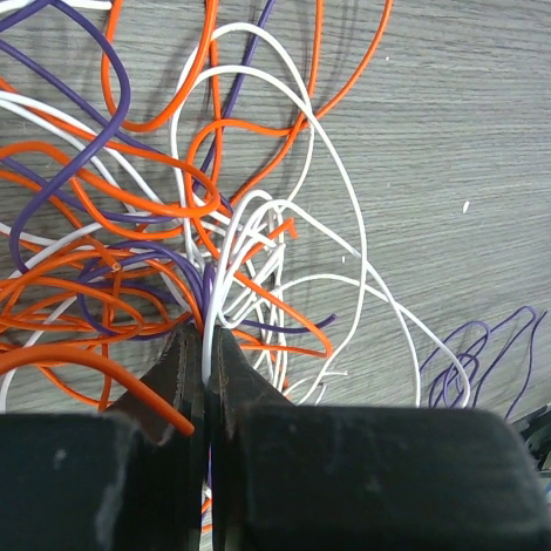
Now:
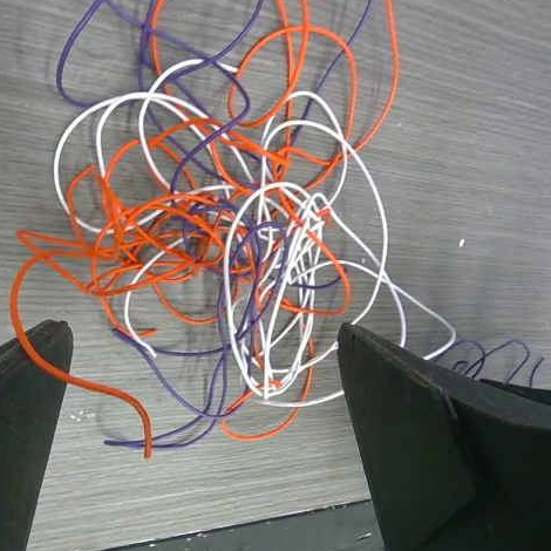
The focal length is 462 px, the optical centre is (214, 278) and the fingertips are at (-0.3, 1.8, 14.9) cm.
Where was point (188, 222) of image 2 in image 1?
[70, 288]
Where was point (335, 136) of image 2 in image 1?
[293, 97]
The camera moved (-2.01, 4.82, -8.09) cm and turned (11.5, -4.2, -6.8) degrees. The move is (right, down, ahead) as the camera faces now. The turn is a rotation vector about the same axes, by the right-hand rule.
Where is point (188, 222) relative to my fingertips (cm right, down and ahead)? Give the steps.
Match in image 1: (70, 288)
Lens distortion: small
Corrected for the turn = (70, 288) rotated by (-11.5, 4.2, 6.8) degrees = (98, 366)
Parallax in y = 366 - 222 = 144 px
Pixels from centre = 366 - 278 = 88 px
Depth = (focal length * move down - pixels from centre * move ahead) / parallax = (462 * 4.82 - 88 * (-8.09)) / 144 = (2226.84 - (-711.92)) / 144 = 2938.76 / 144 = 20.4 cm
Right of the camera = (x - centre x) * depth / focal length = (188 - 214) * 20.4 / 462 = -1.1 cm
Down from the camera = (y - centre y) * depth / focal length = (222 - 278) * 20.4 / 462 = -2.5 cm
From the fingertips = (right, down, depth) - fingertips = (-1.1, -2.5, 20.4) - (-0.3, 1.8, 14.9) = (-0.8, -4.3, 5.5) cm
Between the fingers? no
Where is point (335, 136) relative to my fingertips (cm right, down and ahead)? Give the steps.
Match in image 1: (293, 97)
Lens distortion: small
Corrected for the turn = (293, 97) rotated by (-11.5, 4.2, 6.8) degrees = (338, 207)
Parallax in y = 207 - 136 = 71 px
Pixels from centre = 207 - 278 = -71 px
Depth = (focal length * move down - pixels from centre * move ahead) / parallax = (462 * 4.82 - (-71) * (-8.09)) / 71 = (2226.84 - 574.39) / 71 = 1652.45 / 71 = 23.3 cm
Right of the camera = (x - centre x) * depth / focal length = (335 - 214) * 23.3 / 462 = 6.1 cm
Down from the camera = (y - centre y) * depth / focal length = (136 - 278) * 23.3 / 462 = -7.2 cm
From the fingertips = (right, down, depth) - fingertips = (6.1, -7.2, 23.3) - (-0.3, 1.8, 14.9) = (6.4, -9.0, 8.4) cm
Between the fingers? no
